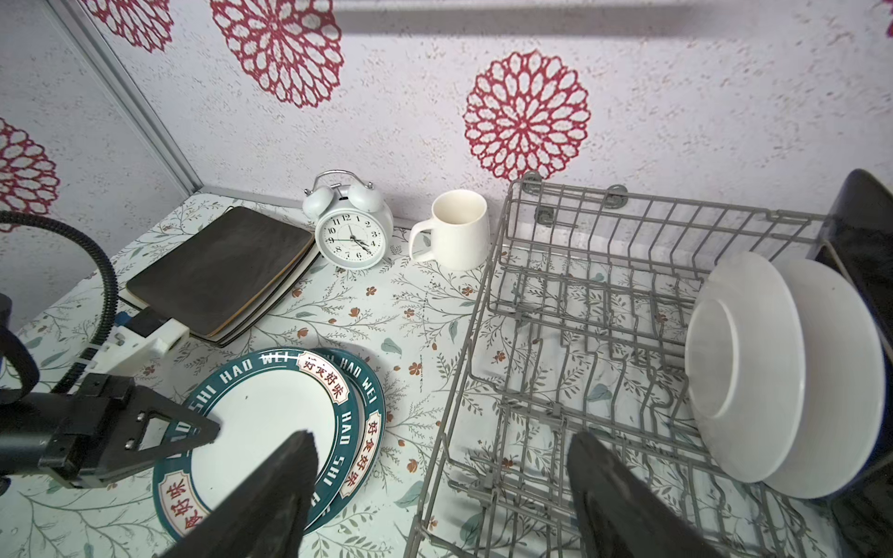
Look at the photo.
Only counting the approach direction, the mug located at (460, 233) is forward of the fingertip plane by 14 in.
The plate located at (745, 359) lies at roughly 10 in from the camera.
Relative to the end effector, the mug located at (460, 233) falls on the right.
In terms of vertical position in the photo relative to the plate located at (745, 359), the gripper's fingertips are further down.
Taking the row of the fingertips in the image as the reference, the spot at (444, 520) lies below it.
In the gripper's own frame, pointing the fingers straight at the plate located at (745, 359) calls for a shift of 9 in right and 3 in down.
